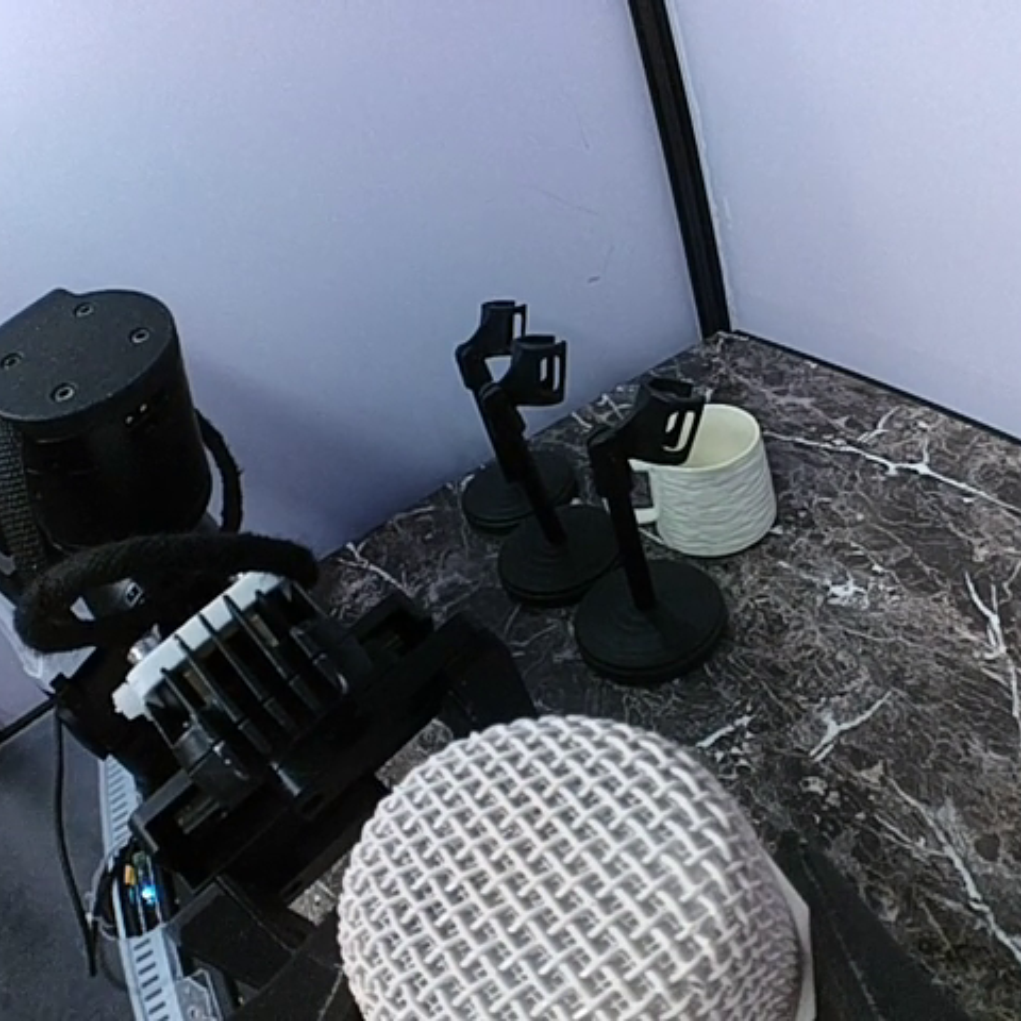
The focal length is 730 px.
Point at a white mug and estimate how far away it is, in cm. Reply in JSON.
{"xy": [711, 509], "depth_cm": 54.2}
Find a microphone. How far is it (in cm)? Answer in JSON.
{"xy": [560, 871], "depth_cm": 5.8}
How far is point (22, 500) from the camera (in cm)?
15.5
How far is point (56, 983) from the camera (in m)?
0.360
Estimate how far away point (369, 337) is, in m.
0.692
